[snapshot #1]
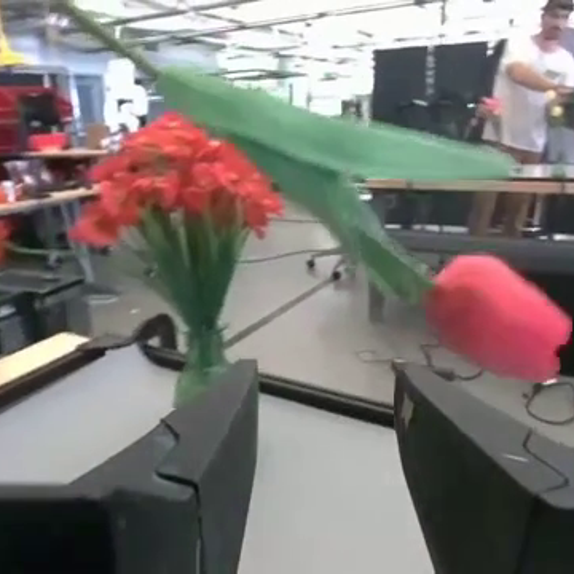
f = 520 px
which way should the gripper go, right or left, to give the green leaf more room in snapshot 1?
left
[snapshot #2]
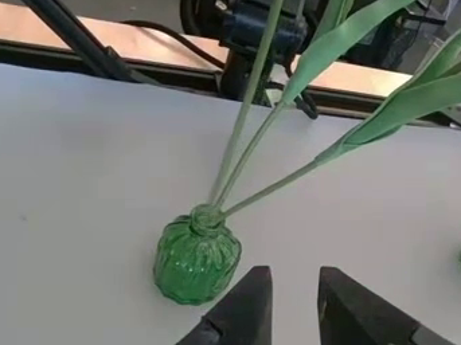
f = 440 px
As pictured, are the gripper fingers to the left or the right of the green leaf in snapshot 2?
left
